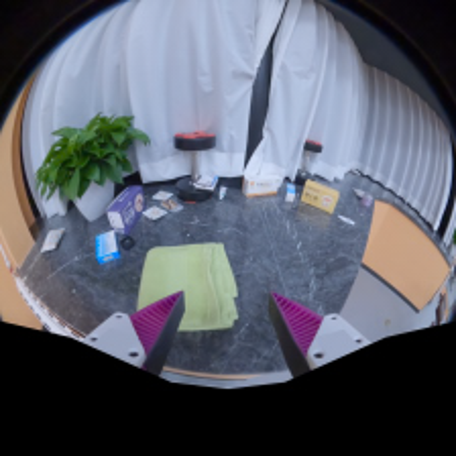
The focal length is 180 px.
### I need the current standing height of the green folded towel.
0.043 m

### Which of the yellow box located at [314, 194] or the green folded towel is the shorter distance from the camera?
the green folded towel

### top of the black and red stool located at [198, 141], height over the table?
0.262 m

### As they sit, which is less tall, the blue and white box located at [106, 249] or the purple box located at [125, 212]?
the blue and white box

